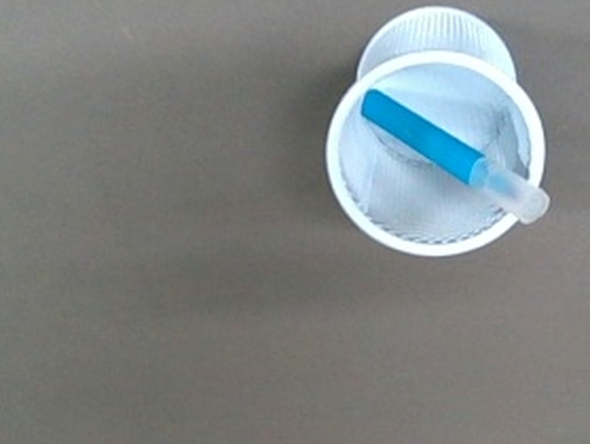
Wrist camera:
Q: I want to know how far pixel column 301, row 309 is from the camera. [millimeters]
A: ~507 millimeters
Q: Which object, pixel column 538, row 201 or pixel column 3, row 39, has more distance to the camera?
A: pixel column 3, row 39
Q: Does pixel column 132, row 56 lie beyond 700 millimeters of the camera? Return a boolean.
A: false
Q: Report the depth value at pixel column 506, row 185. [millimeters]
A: ~335 millimeters
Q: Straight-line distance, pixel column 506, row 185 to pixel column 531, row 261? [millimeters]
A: ~144 millimeters
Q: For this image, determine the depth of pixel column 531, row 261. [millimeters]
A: ~465 millimeters
